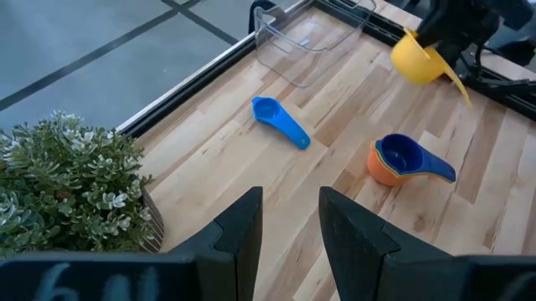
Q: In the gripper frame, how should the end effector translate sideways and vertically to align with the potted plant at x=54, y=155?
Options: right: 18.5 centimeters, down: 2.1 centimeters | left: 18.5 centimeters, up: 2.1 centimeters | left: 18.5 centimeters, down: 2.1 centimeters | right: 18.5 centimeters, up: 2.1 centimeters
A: left: 18.5 centimeters, down: 2.1 centimeters
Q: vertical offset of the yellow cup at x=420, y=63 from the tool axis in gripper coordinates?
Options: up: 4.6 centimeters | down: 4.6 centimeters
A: up: 4.6 centimeters
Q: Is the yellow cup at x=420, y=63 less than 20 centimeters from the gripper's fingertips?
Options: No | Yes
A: No
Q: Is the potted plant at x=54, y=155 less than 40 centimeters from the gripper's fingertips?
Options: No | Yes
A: Yes
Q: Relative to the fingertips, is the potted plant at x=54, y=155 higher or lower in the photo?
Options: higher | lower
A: higher
